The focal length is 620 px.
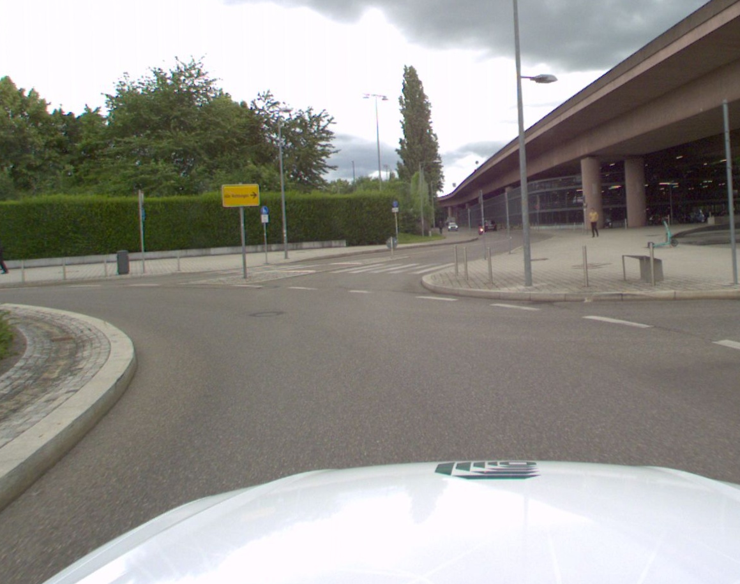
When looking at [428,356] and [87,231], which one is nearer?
[428,356]

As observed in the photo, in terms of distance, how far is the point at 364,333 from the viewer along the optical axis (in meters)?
10.1

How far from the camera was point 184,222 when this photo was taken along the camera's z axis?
42.2m

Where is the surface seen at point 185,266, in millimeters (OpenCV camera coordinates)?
(-9282, -1434, 34578)

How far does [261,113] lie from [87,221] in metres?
15.6

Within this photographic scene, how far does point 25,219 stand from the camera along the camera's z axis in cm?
3944

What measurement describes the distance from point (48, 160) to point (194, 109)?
1278 cm

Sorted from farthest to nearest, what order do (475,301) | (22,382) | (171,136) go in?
(171,136), (475,301), (22,382)

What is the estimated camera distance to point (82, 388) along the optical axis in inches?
258

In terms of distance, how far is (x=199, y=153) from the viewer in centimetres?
4719

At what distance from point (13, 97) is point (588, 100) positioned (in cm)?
4395

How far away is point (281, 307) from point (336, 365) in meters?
7.45

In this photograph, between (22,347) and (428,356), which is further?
(22,347)

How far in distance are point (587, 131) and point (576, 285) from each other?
5107 centimetres

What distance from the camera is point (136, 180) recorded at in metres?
44.5

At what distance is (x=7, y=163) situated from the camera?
50459 mm

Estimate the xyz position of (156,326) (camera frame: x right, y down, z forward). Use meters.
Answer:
(-3.89, 0.59, 12.75)

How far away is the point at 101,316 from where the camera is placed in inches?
593

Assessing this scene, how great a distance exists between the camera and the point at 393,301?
48.2 feet

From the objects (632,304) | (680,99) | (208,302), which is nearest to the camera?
(632,304)

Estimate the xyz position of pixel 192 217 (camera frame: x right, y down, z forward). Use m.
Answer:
(-11.04, -4.89, 42.39)

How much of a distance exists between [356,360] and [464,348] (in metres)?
1.39

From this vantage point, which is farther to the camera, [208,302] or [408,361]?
[208,302]
